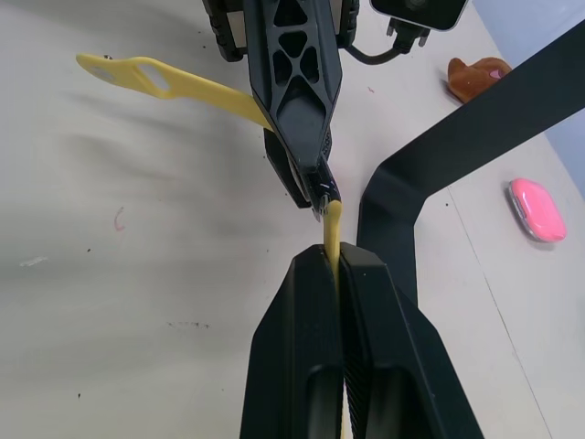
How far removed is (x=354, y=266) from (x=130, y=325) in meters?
0.108

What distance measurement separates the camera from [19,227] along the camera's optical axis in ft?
0.449

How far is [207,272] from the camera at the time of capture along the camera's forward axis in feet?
0.563

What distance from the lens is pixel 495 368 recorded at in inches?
10.26

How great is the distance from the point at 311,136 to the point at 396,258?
0.539 ft

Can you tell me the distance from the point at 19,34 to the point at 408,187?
24.6cm

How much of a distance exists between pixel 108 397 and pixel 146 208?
0.263ft

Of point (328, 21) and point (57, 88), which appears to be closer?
point (328, 21)

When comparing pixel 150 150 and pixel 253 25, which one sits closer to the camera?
pixel 253 25

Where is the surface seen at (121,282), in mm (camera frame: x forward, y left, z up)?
(148, 71, -26)

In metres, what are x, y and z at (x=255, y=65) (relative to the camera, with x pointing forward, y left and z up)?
(0.102, 0.011, 0.044)

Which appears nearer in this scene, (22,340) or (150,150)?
(22,340)

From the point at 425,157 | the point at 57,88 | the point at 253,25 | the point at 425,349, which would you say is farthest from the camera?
the point at 425,157

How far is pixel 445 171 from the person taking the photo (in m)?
0.251

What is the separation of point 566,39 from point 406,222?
0.142 meters

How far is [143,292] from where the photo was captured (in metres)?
0.151

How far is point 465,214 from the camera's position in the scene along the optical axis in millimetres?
335

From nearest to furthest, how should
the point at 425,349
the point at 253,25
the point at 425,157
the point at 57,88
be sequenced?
the point at 425,349 < the point at 253,25 < the point at 57,88 < the point at 425,157

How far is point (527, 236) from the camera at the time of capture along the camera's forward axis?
0.390m

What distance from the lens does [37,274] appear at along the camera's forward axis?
0.439 ft

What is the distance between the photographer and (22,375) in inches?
4.70

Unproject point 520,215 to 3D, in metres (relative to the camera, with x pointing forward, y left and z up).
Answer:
(0.385, -0.246, 0.005)

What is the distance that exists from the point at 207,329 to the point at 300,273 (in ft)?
0.327
